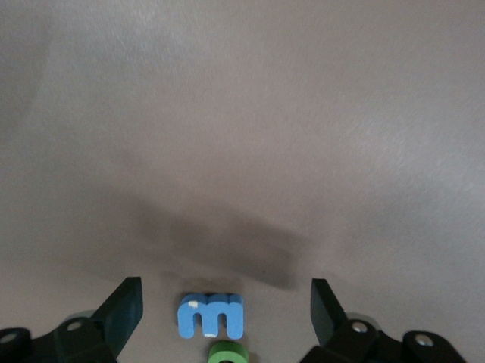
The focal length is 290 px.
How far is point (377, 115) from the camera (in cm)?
14.2
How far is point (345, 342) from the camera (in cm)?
9.6
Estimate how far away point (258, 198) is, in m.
0.15
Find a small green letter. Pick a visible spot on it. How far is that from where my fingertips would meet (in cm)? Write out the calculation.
Where the fingertips would meet: at (226, 295), depth ~ 16.4 cm
Small green letter: at (233, 352), depth ~ 16.7 cm
Ahead = object depth - fingertip depth = 16.7 - 16.4 = 0.3 cm
Right of the fingertips ~ 0.4 cm
Down from the fingertips ~ 3.4 cm
Distance = sqrt(ahead**2 + right**2 + down**2) = sqrt(0.3**2 + 0.4**2 + 3.4**2) = 3.4 cm
